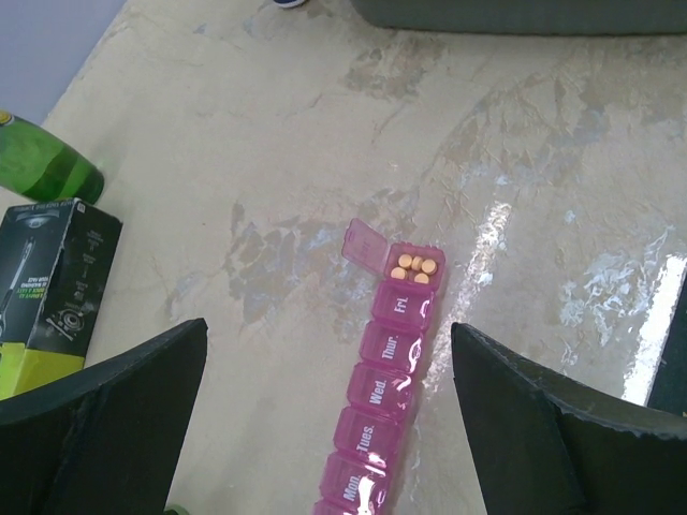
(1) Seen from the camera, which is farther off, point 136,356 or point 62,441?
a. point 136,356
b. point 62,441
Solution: a. point 136,356
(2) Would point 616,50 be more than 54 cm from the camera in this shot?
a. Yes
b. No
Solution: b. No
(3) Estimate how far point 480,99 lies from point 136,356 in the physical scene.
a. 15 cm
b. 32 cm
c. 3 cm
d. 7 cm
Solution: b. 32 cm
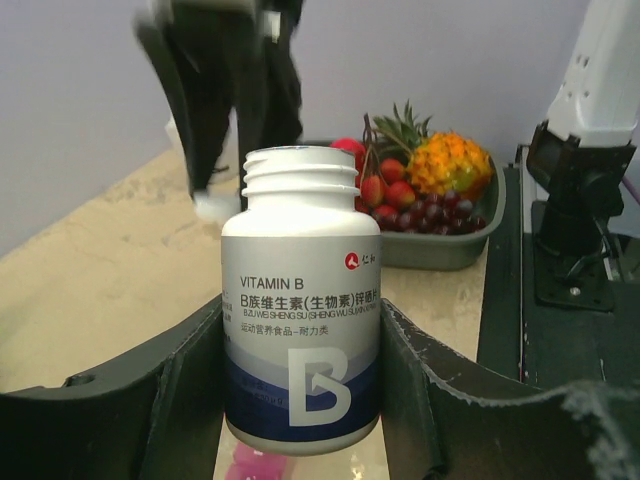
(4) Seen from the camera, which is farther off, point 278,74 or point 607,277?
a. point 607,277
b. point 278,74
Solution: a. point 607,277
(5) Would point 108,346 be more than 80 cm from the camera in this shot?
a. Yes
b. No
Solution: b. No
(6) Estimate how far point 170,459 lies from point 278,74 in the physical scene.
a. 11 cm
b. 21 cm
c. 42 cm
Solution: b. 21 cm
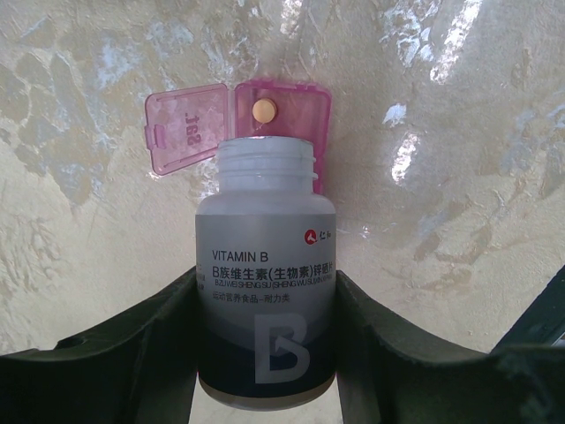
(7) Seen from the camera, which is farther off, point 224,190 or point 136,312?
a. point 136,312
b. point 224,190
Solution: b. point 224,190
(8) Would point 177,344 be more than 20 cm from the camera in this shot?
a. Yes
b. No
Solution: b. No
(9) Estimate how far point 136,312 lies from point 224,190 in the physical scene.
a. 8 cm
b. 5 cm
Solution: b. 5 cm
